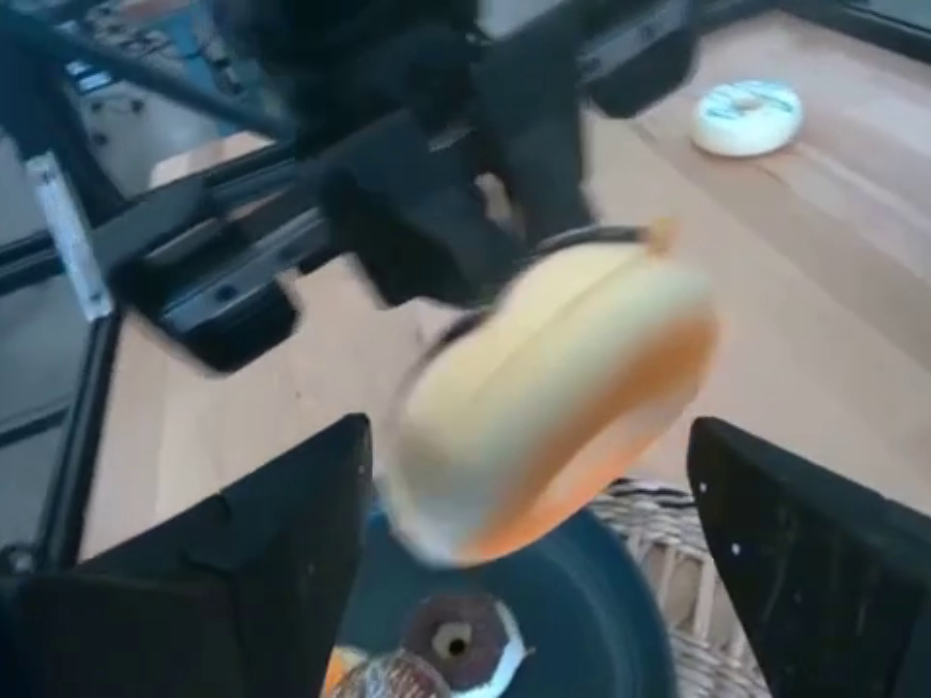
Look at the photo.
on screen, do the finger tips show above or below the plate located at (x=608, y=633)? above
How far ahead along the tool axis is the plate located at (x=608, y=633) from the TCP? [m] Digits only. 0.100
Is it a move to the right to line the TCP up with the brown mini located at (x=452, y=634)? nope
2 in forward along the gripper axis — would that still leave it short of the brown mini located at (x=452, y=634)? yep
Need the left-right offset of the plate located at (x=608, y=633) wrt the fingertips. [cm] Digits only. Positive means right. 4.1
